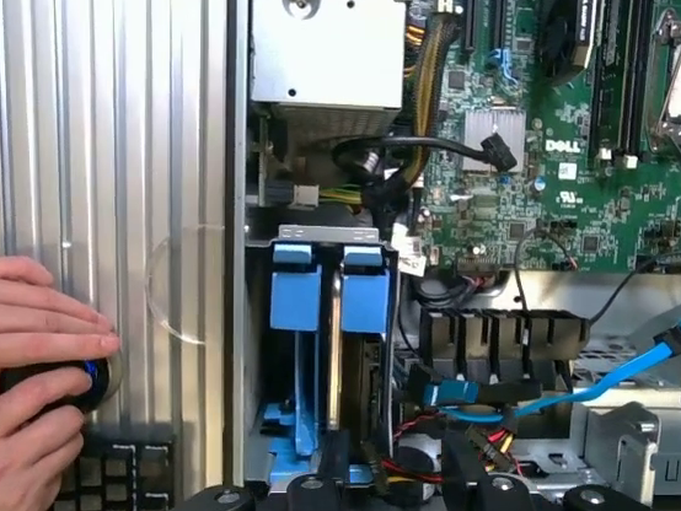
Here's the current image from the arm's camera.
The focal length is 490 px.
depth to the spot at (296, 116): 0.228 m
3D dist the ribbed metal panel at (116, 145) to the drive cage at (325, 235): 0.237 m
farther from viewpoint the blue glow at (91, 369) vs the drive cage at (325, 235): the blue glow
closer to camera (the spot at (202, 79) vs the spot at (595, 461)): the spot at (595, 461)
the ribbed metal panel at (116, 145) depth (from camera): 0.373 m
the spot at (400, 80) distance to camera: 0.204 m
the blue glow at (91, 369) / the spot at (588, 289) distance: 0.385 m
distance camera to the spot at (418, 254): 0.292 m
